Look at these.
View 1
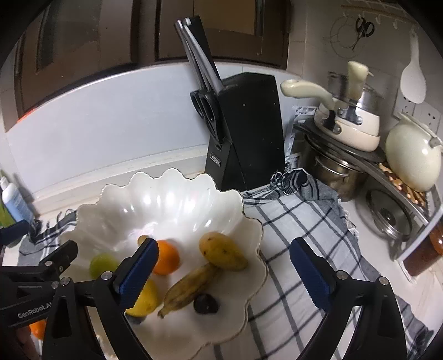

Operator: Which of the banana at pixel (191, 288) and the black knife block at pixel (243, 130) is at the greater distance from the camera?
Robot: The black knife block.
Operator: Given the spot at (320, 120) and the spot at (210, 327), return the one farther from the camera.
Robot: The spot at (320, 120).
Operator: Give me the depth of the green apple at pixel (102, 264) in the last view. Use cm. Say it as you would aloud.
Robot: Sixteen centimetres.
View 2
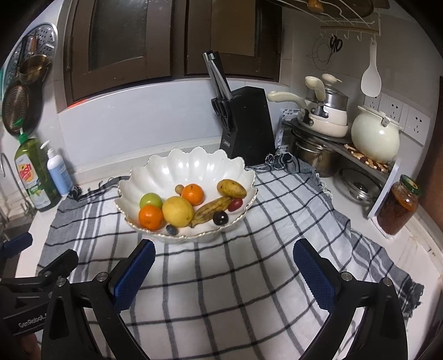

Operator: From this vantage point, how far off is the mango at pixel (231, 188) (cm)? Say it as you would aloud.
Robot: Thirty-two centimetres.
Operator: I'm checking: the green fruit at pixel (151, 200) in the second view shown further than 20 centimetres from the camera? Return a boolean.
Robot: True
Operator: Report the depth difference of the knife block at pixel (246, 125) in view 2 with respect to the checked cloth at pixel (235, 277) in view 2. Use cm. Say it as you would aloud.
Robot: Seventeen centimetres.
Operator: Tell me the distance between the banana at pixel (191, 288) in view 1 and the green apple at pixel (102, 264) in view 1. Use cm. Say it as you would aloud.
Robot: Twelve centimetres.
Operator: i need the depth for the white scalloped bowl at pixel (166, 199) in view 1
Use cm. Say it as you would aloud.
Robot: Twenty-eight centimetres.
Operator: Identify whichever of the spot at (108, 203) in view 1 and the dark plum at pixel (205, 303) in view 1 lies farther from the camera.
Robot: The spot at (108, 203) in view 1.
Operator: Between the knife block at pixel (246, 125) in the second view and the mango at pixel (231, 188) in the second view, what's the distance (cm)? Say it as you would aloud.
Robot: Nineteen centimetres.
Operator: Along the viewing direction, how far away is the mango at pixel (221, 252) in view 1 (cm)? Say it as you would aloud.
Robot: Eighteen centimetres.
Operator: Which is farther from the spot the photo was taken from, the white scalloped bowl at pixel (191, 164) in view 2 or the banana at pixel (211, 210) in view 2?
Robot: The white scalloped bowl.
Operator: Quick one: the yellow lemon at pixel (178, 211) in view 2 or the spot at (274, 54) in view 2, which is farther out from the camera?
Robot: The spot at (274, 54) in view 2.
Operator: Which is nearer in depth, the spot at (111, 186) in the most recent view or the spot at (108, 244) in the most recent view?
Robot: The spot at (108, 244) in the most recent view.
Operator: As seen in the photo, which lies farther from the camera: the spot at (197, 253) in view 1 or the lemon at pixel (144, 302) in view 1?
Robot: The spot at (197, 253) in view 1.
